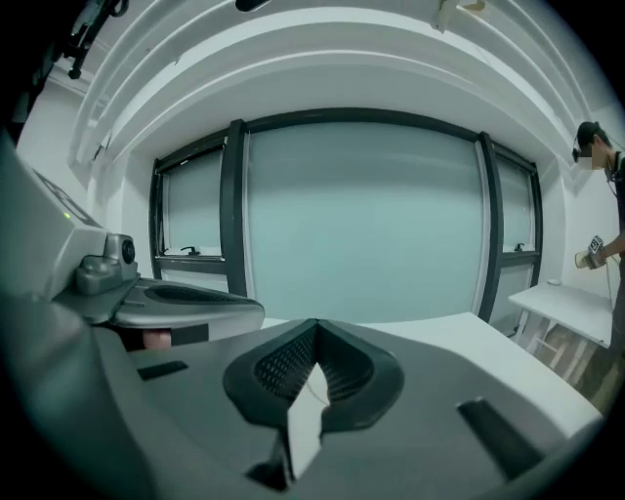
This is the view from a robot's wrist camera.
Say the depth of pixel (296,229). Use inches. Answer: 30.2
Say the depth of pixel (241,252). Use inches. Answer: 30.3
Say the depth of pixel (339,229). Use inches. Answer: 29.3
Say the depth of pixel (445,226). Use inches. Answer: 26.8
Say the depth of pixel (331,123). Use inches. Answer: 27.0
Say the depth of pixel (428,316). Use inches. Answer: 29.3
